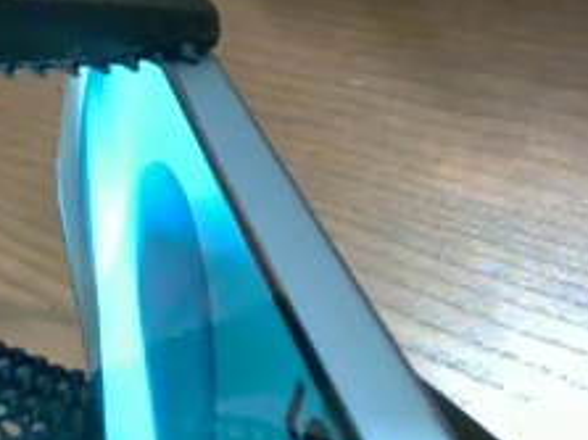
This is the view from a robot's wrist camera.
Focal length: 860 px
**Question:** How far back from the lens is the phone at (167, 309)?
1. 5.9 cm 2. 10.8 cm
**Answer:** 2

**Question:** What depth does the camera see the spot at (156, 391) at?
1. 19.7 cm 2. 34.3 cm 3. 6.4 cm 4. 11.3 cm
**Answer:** 4

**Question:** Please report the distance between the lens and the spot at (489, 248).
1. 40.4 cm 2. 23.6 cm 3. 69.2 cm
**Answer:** 2

